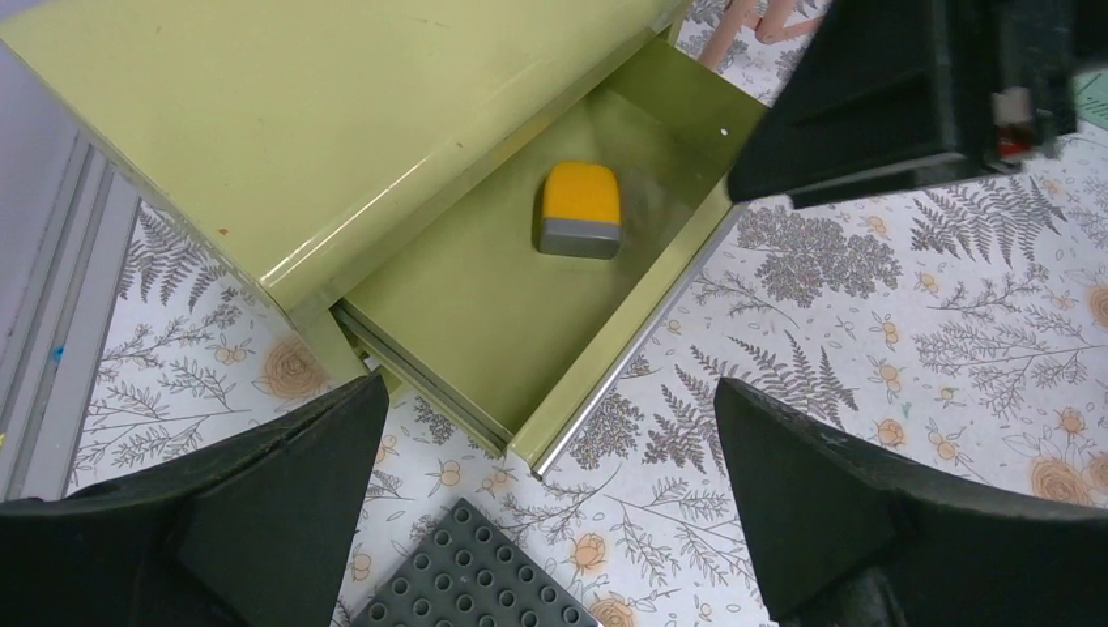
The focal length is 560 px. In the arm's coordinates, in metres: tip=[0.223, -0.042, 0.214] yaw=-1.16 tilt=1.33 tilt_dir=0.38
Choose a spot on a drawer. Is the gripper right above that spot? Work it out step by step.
Drawer: at (510, 327)
Where the gripper would land: (532, 450)
Gap right in the picture ≈ -0.010 m
Gap up in the picture ≈ 0.076 m
Picture right, in the arm's axes = (cos(yaw), sin(yaw)) = (cos(-1.16), sin(-1.16)) = (0.399, -0.917)
Picture up, in the arm's axes = (-sin(yaw), cos(yaw)) = (0.917, 0.399)
Move = gap right * picture right + gap up * picture up = -0.010 * (0.399, -0.917) + 0.076 * (0.917, 0.399) = (0.066, 0.039) m
Goal = tip + move = (0.223, -0.042) + (0.066, 0.039) = (0.289, -0.003) m
Length of the move = sqrt(0.066^2 + 0.039^2) = 0.077 m
Lined up (within 0.02 m)? 0.077 >= 0.02, so no
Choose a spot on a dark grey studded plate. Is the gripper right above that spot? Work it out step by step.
Dark grey studded plate: at (467, 584)
Where the gripper would land: (532, 450)
Gap right in the picture ≈ -0.028 m
Gap up in the picture ≈ -0.044 m
Picture right, in the arm's axes = (cos(yaw), sin(yaw)) = (cos(-1.16), sin(-1.16)) = (0.399, -0.917)
Picture up, in the arm's axes = (-sin(yaw), cos(yaw)) = (0.917, 0.399)
Move = gap right * picture right + gap up * picture up = -0.028 * (0.399, -0.917) + (-0.044) * (0.917, 0.399) = (-0.052, 0.008) m
Goal = tip + move = (0.223, -0.042) + (-0.052, 0.008) = (0.171, -0.034) m
Length of the move = sqrt((-0.052)^2 + 0.008^2) = 0.053 m
Lined up (within 0.02 m)? 0.053 >= 0.02, so no
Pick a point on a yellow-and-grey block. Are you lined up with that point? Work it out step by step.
Yellow-and-grey block: at (583, 221)
Where the gripper would land: (532, 450)
Gap right in the picture ≈ 0.027 m
Gap up in the picture ≈ 0.131 m
Picture right, in the arm's axes = (cos(yaw), sin(yaw)) = (cos(-1.16), sin(-1.16)) = (0.399, -0.917)
Picture up, in the arm's axes = (-sin(yaw), cos(yaw)) = (0.917, 0.399)
Move = gap right * picture right + gap up * picture up = 0.027 * (0.399, -0.917) + 0.131 * (0.917, 0.399) = (0.131, 0.028) m
Goal = tip + move = (0.223, -0.042) + (0.131, 0.028) = (0.354, -0.014) m
Length of the move = sqrt(0.131^2 + 0.028^2) = 0.134 m
Lined up (within 0.02 m)? 0.134 >= 0.02, so no
